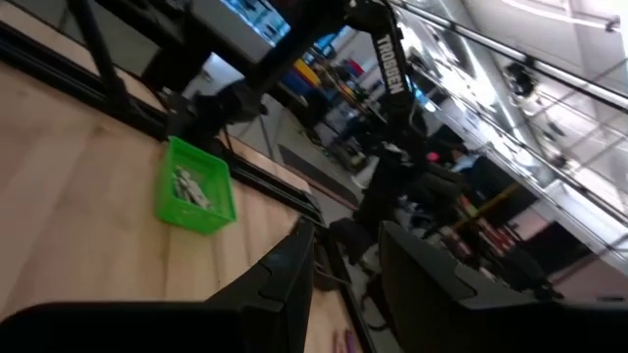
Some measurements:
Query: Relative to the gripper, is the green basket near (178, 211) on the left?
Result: yes
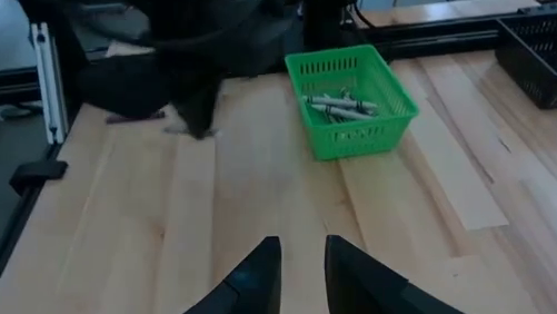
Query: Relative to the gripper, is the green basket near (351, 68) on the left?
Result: no
